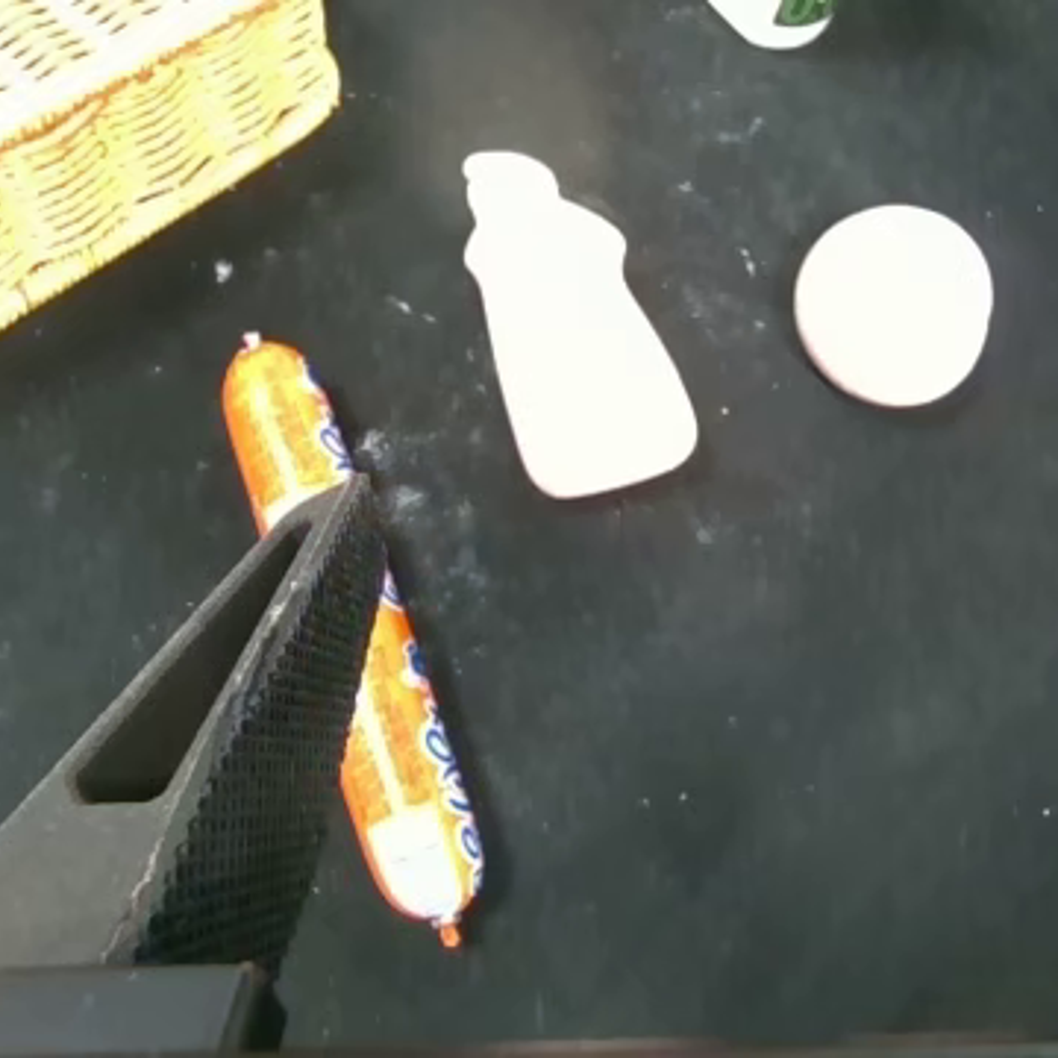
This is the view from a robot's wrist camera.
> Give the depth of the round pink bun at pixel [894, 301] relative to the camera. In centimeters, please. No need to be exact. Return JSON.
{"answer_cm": 32}
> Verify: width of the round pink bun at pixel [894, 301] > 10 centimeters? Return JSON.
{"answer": false}
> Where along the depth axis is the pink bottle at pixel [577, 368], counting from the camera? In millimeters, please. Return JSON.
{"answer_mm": 287}
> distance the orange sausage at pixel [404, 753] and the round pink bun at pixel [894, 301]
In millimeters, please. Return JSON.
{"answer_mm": 211}
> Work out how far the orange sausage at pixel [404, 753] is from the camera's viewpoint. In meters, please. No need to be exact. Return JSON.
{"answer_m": 0.24}
